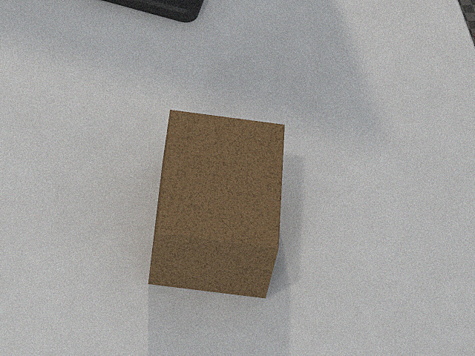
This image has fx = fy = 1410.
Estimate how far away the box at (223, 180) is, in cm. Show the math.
Actual span ≈ 9.7 cm
Opposite edges: (210, 290), (231, 118)
Span in pixels = √((231 - 210)² + (290 - 118)²) = 173 px
Distance from the camera = focal length × actual span / span in pixels = 1410 × 9.7 / 173 = 79.1 cm
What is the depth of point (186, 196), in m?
0.753
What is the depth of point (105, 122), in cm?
84.2
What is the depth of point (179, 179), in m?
0.760
